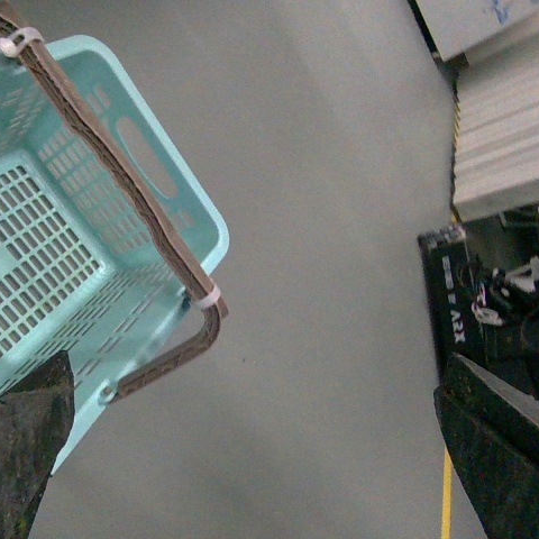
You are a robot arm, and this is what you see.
What distance lies between the brown handle at pixel <1, 21> and the tips of the gripper? -> 10.8 in
